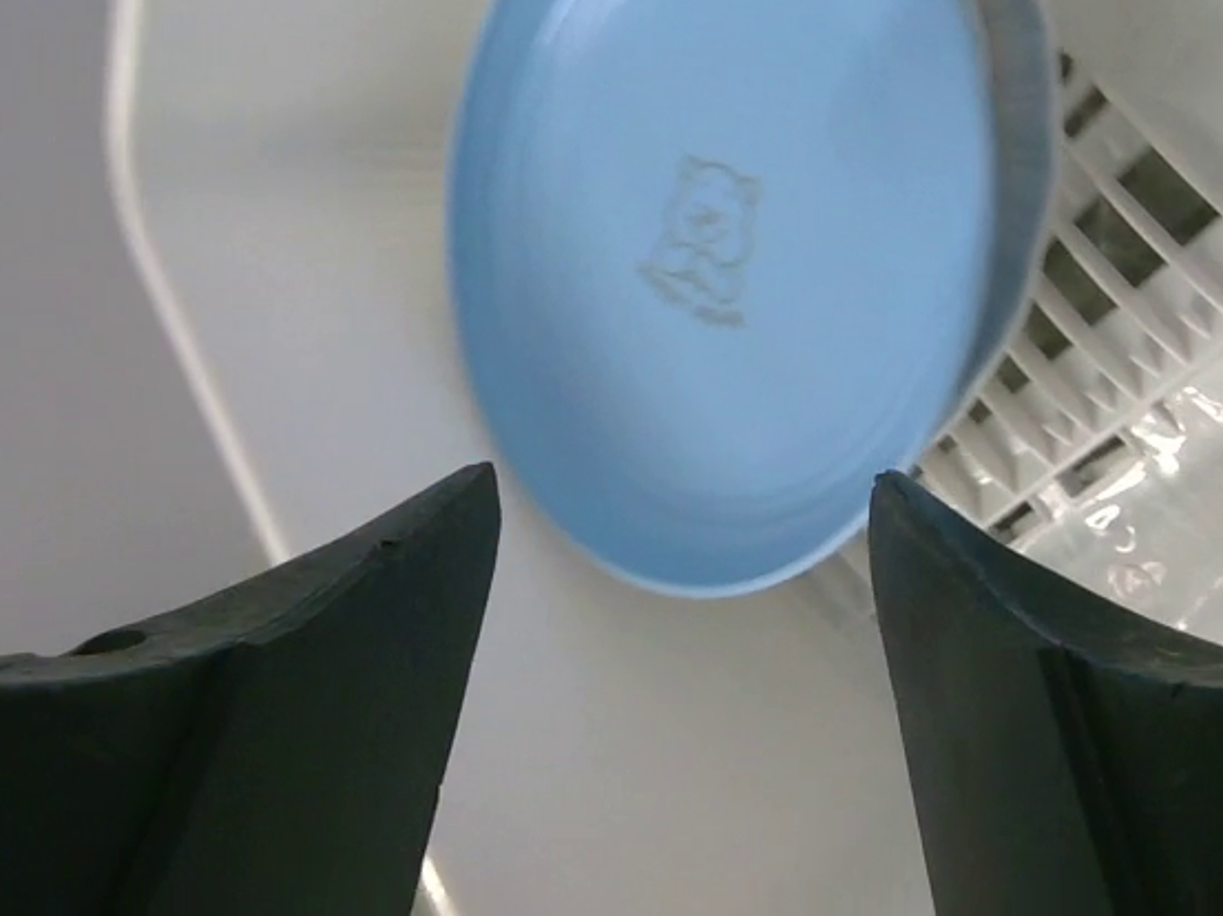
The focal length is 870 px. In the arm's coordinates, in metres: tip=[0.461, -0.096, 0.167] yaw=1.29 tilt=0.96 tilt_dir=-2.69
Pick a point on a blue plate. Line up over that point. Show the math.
Blue plate: at (724, 229)
Spot straight below the gripper: (898, 414)
Gap right in the picture ≈ -0.062 m
Gap up in the picture ≈ 0.039 m
Picture right, in the arm's axes = (cos(yaw), sin(yaw)) = (cos(1.29), sin(1.29)) = (0.277, 0.961)
Picture up, in the arm's axes = (-sin(yaw), cos(yaw)) = (-0.961, 0.277)
Move = gap right * picture right + gap up * picture up = -0.062 * (0.277, 0.961) + 0.039 * (-0.961, 0.277) = (-0.055, -0.049) m
Target = tip + move = (0.461, -0.096) + (-0.055, -0.049) = (0.406, -0.145) m
Length of the move = sqrt((-0.055)^2 + (-0.049)^2) = 0.074 m
Lined up to begin with (within 0.02 m)? 0.074 >= 0.02, so no
